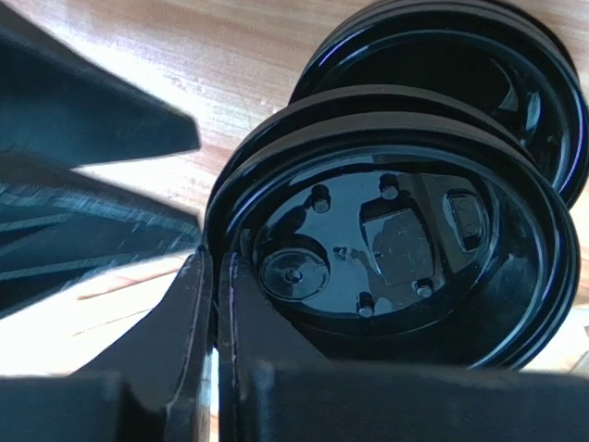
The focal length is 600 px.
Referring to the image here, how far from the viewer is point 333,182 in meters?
0.139

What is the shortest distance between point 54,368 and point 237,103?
0.230m

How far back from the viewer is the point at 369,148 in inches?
5.18

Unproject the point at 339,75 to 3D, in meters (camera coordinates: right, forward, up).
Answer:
(0.013, 0.175, 0.042)

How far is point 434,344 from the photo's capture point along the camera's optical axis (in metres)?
0.163

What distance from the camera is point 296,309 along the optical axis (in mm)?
160

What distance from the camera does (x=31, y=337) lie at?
352mm

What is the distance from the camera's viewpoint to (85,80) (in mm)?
163

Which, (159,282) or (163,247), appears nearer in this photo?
(163,247)

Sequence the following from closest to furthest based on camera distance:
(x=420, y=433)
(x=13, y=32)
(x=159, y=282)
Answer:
(x=420, y=433), (x=13, y=32), (x=159, y=282)

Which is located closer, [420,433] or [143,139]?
[420,433]

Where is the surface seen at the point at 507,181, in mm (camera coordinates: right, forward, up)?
(46, 136, 9)

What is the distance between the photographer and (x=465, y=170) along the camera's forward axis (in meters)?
0.138

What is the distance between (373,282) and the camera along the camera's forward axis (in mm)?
156

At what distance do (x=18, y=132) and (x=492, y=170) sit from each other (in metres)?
0.134

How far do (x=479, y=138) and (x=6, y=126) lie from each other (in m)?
0.133

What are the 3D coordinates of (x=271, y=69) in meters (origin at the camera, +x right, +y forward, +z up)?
(-0.009, 0.226, 0.057)

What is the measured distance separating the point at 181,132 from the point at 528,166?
100 mm

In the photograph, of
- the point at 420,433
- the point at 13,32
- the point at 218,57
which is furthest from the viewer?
the point at 218,57

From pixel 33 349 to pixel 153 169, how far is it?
0.172 metres

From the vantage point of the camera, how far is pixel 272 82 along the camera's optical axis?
22.8 cm

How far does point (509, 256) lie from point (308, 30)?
4.30 inches

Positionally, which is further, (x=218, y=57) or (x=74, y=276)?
(x=218, y=57)
